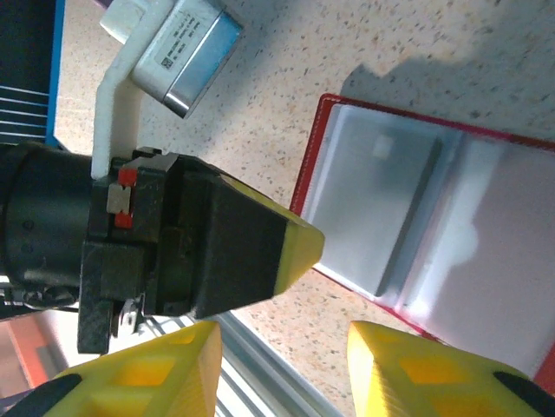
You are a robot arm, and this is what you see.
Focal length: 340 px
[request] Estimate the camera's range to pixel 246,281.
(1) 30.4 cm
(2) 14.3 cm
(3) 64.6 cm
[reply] (2)
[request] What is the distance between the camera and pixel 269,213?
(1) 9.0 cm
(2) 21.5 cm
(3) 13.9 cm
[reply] (3)
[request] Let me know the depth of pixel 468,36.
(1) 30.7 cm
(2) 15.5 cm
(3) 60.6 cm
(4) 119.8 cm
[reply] (2)
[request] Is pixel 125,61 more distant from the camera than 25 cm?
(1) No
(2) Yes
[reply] (1)
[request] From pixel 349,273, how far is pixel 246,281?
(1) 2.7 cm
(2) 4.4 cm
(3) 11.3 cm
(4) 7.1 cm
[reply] (4)
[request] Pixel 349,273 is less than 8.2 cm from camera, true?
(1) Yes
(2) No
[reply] (2)
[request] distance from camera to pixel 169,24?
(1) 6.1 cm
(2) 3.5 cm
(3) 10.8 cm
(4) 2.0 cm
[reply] (3)
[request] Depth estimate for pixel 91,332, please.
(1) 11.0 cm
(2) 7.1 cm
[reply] (1)
